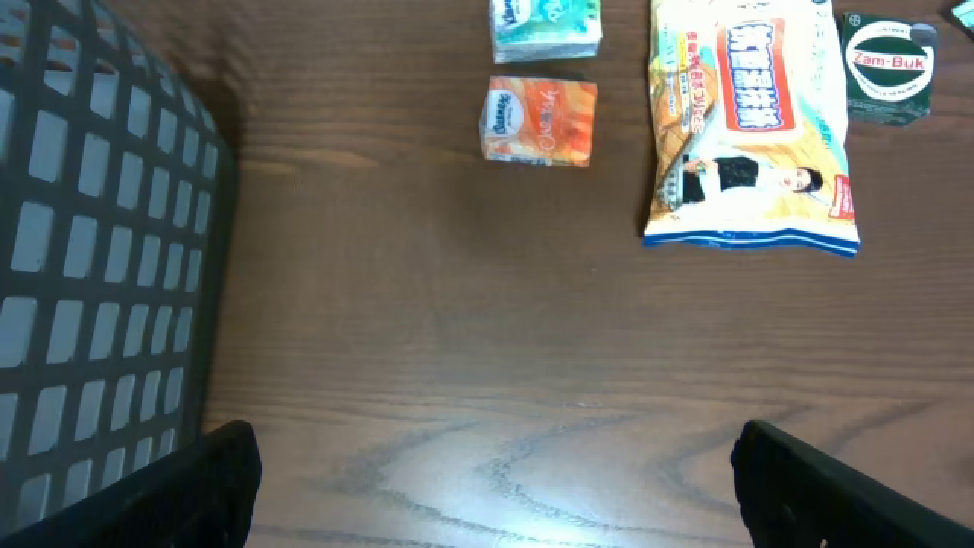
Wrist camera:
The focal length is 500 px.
In image coordinates, the gripper lies on the following side of the orange Kleenex pack: left.
To be horizontally centred in the photo, the small dark green packet at [888, 44] would need to move left.
To place the mint-green packet at [542, 29] at the small dark green packet at [888, 44], the robot would have to move it horizontally to the right in the image.
Gripper direction (vertical, image) to get away from the mint-green packet at [542, 29]: down.
